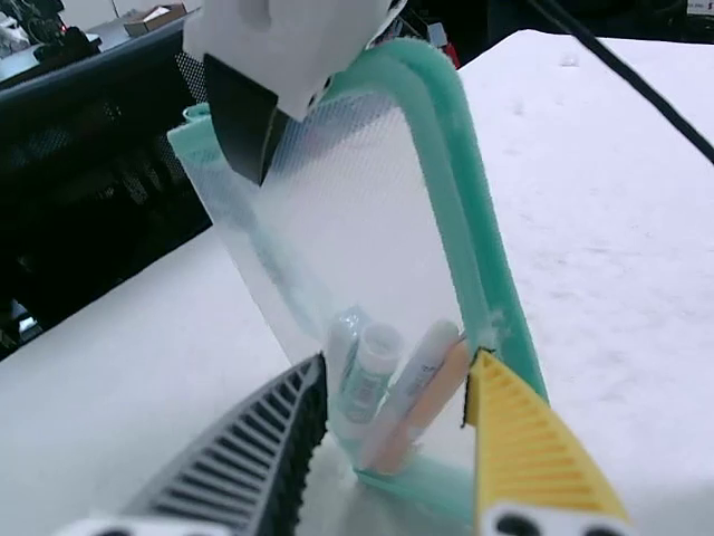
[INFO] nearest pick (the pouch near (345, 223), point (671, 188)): pouch near (345, 223)
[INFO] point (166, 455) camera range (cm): 35.3
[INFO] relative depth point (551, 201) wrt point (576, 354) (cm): 12.0
